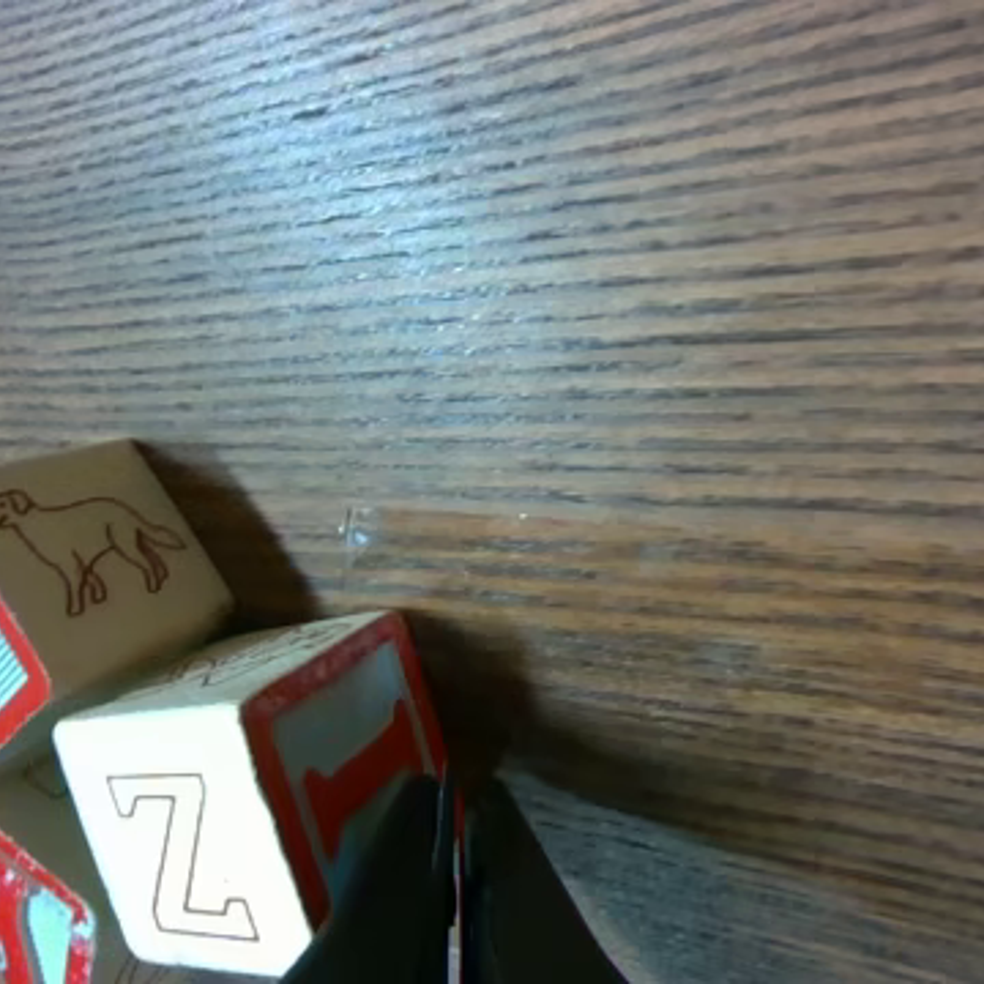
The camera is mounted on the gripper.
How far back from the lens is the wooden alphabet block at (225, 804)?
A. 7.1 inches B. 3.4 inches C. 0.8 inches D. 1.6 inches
B
